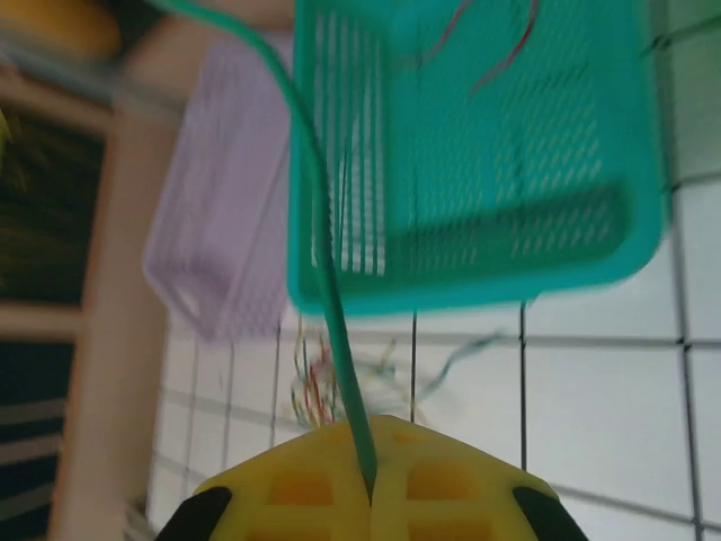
pixel (x=439, y=273) vs pixel (x=237, y=244) nearer	pixel (x=439, y=273)
pixel (x=215, y=234) or pixel (x=589, y=472) nearer camera	pixel (x=589, y=472)
pixel (x=575, y=296) depth (from camera) (centimeters)	31.1
real distance pixel (x=510, y=179) to pixel (x=575, y=296) (centimeters)	10.5
pixel (x=466, y=70) z distance from camera (centimeters)	39.6
pixel (x=510, y=179) distance from lens (centimeters)	35.3
